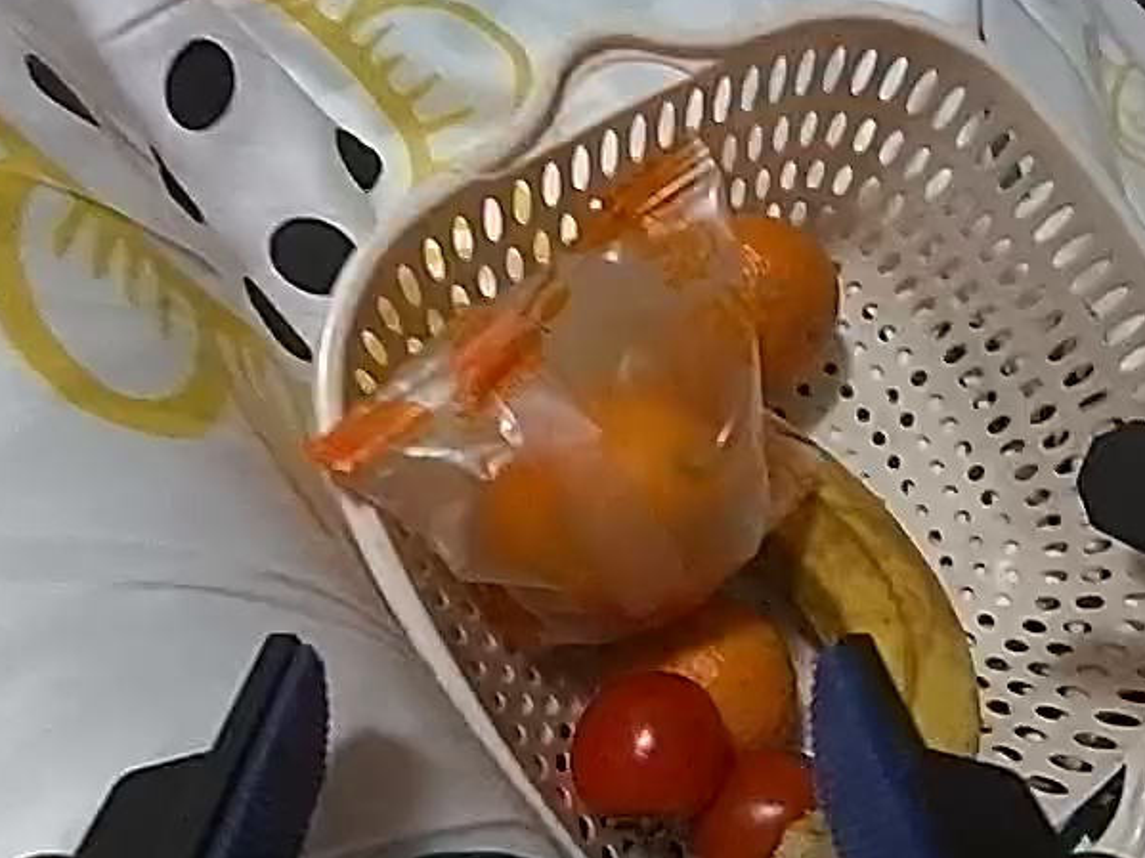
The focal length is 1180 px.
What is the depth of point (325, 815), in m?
0.128
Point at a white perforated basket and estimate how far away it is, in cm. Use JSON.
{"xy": [1012, 312], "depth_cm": 26.0}
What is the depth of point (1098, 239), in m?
0.232
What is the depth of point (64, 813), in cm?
11.2
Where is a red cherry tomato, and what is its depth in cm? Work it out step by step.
Location: (650, 751)
Edge pixels: (650, 671), (650, 815)
Span in the image = 815 - 671 = 144 px
Physical span ≈ 2.7 cm
Distance from the camera = focal length · physical span / span in the image = 1180 · 2.7 / 144 = 22.1 cm
